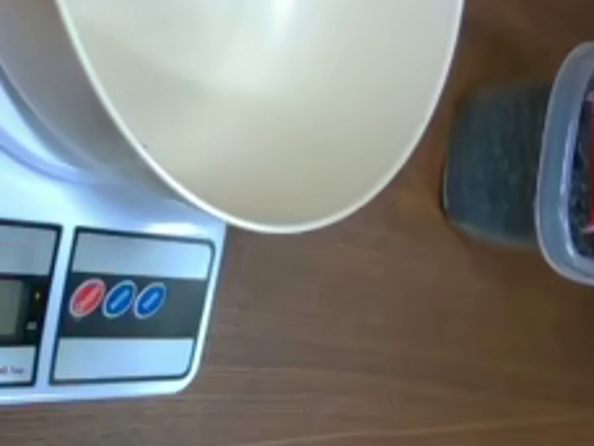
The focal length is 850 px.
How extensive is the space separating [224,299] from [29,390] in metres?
0.11

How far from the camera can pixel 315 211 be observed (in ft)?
0.81

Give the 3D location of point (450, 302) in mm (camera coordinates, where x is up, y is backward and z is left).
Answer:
(-47, -512, -86)

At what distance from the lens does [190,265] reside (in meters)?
0.32

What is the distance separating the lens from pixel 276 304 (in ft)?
1.29

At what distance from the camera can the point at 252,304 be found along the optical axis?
0.38 m

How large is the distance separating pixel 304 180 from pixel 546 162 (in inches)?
8.13

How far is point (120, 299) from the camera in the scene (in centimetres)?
29.4

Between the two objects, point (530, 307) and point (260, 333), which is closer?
point (260, 333)

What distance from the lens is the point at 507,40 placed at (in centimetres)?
53.9

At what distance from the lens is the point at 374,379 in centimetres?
45.9

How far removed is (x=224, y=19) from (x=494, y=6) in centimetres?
26.6

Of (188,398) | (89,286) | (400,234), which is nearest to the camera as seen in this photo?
(89,286)

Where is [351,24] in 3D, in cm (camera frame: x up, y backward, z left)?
(6.6, -30.0, -1.7)

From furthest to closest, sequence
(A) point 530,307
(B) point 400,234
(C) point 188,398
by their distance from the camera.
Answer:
(A) point 530,307
(B) point 400,234
(C) point 188,398

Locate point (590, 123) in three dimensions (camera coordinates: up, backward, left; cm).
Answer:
(4.9, -46.7, -14.5)

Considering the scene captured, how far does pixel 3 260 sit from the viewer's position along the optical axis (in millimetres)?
254

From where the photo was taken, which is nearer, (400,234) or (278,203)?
(278,203)

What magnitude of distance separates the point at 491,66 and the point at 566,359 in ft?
0.78

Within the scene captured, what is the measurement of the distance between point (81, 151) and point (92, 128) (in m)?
0.03

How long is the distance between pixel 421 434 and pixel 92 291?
0.912 ft

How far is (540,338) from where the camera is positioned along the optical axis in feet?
2.00

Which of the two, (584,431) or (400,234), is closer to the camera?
(400,234)
